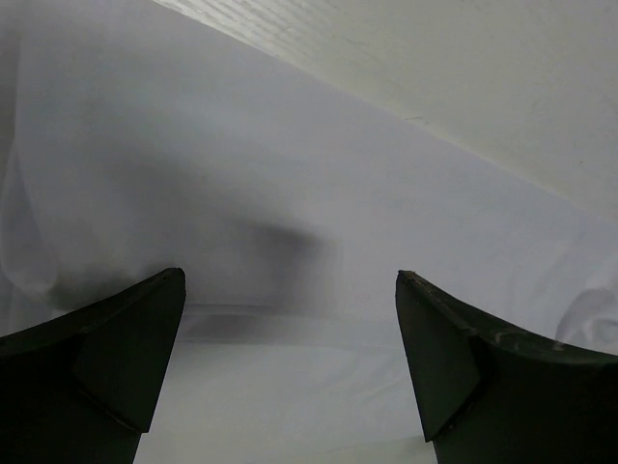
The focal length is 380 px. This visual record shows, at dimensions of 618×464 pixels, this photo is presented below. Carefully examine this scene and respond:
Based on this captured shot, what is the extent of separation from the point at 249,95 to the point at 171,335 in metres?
0.093

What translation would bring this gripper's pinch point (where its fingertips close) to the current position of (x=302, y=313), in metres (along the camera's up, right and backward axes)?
(-0.026, 0.006, -0.060)

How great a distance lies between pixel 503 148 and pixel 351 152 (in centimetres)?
11.2

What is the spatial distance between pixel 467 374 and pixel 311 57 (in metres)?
0.123

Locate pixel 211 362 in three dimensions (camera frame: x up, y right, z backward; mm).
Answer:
(-65, -46, -194)

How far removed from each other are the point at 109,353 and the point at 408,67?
0.161 metres

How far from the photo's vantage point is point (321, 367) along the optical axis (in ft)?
0.786

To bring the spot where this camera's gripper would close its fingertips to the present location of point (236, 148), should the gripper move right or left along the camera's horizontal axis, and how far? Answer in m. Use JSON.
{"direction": "left", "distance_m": 0.020}

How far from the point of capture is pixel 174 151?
13.8 cm

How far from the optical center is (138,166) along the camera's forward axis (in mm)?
135

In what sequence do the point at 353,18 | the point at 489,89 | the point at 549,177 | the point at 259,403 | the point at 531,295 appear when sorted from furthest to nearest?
the point at 531,295 > the point at 549,177 > the point at 259,403 > the point at 489,89 > the point at 353,18

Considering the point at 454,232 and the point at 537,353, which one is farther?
the point at 454,232

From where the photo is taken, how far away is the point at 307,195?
0.176 metres

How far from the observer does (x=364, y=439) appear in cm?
31.2

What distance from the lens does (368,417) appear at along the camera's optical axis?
29.7cm

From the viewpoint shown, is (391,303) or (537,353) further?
(391,303)

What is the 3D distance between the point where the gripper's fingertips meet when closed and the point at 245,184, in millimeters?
43

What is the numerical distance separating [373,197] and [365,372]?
0.137 metres

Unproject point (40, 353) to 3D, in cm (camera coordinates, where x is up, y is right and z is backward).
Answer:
(-2.2, -4.9, -7.0)

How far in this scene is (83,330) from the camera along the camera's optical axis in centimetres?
8.6

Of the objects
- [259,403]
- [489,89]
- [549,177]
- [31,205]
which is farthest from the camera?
[549,177]

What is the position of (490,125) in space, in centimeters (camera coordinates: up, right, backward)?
(6.2, 10.6, -21.2)

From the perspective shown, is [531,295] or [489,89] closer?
[489,89]

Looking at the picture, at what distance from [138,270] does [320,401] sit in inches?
6.41

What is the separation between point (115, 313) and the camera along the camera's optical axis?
0.098 m

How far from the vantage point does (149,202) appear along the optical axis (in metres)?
0.142

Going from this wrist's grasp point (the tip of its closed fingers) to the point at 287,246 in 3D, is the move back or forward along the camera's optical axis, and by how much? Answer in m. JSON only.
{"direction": "forward", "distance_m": 0.034}
